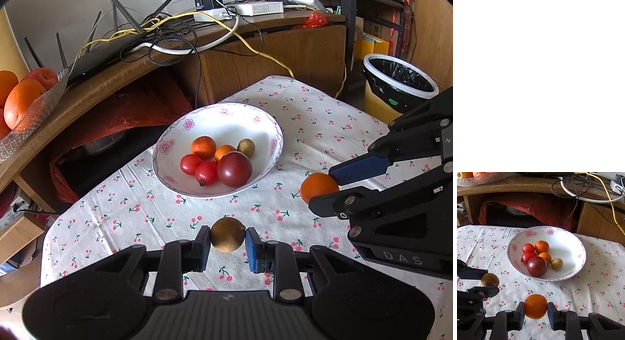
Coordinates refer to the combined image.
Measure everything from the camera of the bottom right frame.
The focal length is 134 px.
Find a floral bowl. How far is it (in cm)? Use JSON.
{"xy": [579, 247], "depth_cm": 31.1}
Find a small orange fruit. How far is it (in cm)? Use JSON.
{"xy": [536, 306], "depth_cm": 14.5}
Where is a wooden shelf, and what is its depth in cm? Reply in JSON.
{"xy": [519, 185], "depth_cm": 30.8}
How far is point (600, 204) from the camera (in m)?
0.304
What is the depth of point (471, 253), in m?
0.329
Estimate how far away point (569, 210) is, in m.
0.488
